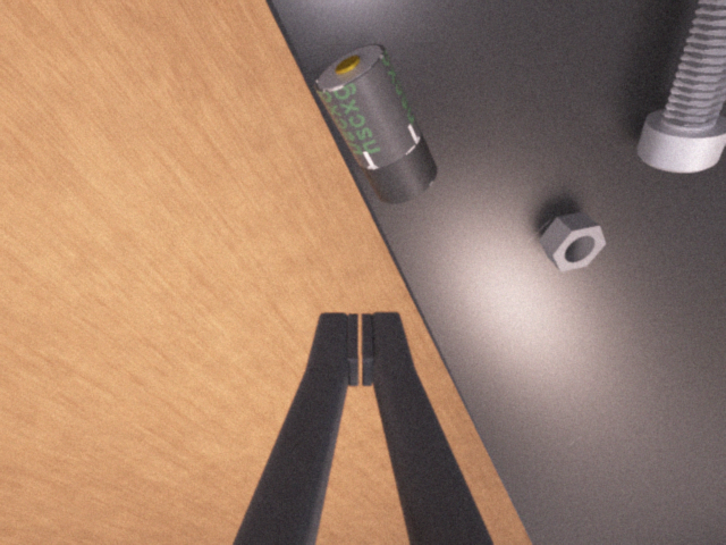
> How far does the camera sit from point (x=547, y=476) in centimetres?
about 43.7 cm
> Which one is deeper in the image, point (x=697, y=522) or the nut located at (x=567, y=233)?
point (x=697, y=522)
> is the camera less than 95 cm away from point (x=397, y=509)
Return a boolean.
false
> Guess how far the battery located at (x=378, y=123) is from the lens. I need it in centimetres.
about 14.8 cm
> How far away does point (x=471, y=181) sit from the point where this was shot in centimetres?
about 20.3 cm
